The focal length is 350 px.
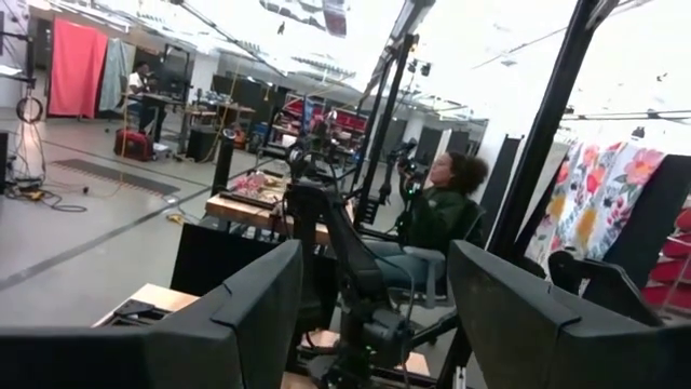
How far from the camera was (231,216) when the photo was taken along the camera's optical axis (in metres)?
1.752

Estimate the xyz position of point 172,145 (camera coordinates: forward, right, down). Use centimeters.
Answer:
(550.1, -277.1, -82.3)

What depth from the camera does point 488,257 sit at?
0.295 ft

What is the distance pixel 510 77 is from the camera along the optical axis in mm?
4301

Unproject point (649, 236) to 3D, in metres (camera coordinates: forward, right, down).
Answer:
(2.299, 2.006, 0.257)

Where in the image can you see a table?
[322,339]

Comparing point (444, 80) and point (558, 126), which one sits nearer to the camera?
point (558, 126)

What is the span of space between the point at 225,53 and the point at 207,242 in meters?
3.949

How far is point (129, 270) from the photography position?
2.470 meters

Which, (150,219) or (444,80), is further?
(444,80)

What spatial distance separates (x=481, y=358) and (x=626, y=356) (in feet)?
0.143

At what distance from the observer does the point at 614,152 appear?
8.779ft

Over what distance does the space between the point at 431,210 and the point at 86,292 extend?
2201 millimetres

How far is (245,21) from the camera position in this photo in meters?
4.651

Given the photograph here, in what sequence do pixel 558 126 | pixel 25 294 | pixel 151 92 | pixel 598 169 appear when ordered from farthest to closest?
pixel 151 92
pixel 598 169
pixel 25 294
pixel 558 126

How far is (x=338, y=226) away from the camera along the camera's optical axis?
26.21 inches

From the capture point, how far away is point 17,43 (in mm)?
3352

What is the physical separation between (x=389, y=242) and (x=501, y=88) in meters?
3.136
